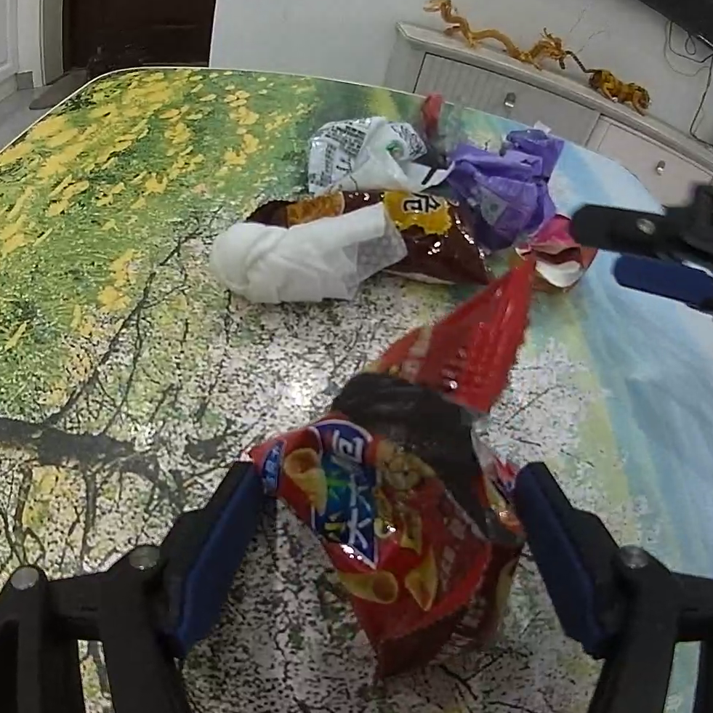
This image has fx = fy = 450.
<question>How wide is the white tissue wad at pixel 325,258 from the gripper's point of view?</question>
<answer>2.9 cm</answer>
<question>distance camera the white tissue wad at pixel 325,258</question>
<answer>15.7 cm</answer>
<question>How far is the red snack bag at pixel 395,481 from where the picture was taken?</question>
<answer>9.7 cm</answer>
